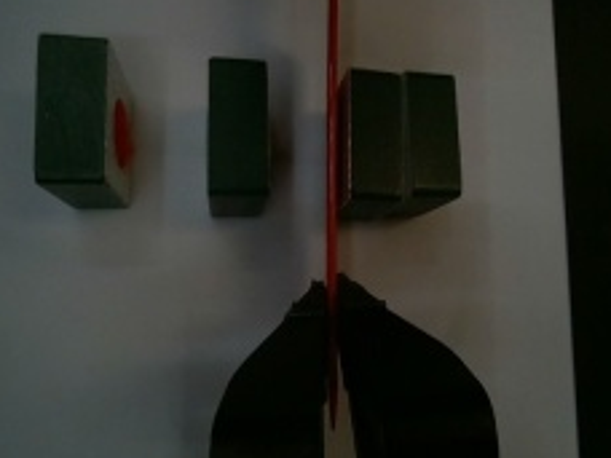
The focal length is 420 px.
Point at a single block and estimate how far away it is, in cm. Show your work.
Location: (242, 135)
Opposite edges: (210, 136), (269, 136)
Size in the image = 269 - 210 = 59 px
True size ≈ 1.7 cm
Depth = focal length · true size / size in the image = 420 · 1.7 / 59 = 12.1 cm
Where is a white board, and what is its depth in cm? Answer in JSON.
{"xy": [167, 317], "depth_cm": 14.1}
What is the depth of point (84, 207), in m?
0.138
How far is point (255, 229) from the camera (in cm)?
15.0
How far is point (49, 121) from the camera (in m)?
0.111
